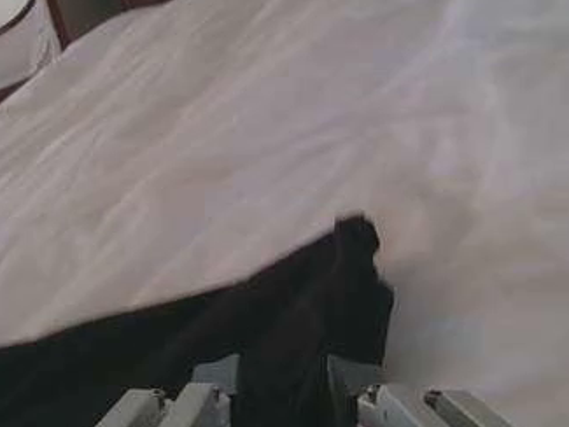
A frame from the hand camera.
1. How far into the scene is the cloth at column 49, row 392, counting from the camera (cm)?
36.5 centimetres
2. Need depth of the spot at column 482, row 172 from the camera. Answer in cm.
39.7 centimetres
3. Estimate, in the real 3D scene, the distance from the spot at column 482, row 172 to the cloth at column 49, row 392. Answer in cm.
27.0 centimetres
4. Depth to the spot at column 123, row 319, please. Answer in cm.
39.8 centimetres
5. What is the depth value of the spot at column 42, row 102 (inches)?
45.6 inches
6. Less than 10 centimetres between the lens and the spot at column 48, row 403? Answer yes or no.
no
